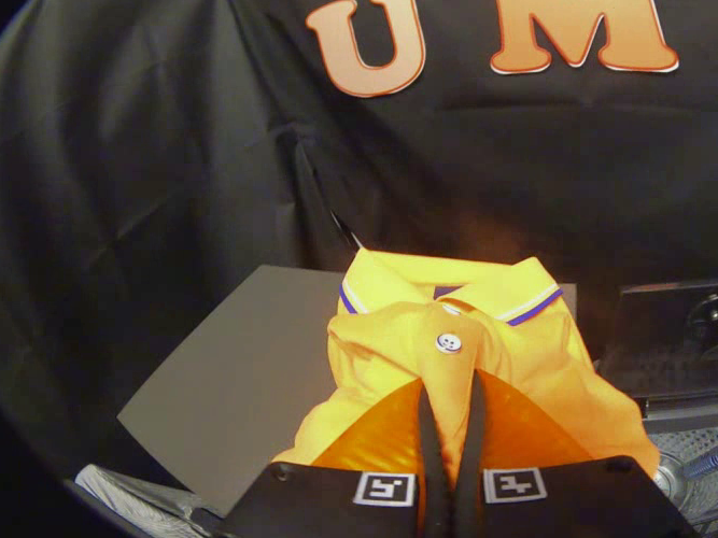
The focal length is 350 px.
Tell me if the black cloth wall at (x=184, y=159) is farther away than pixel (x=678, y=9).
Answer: Yes
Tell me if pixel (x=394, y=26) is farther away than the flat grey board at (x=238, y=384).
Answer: Yes
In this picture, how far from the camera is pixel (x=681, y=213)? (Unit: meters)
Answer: 0.553 meters
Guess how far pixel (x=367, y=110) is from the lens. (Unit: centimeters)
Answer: 78.5 centimeters
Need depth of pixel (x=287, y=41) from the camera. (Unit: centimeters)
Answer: 72.5 centimeters
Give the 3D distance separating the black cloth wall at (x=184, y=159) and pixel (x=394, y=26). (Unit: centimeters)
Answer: 62.2 centimeters
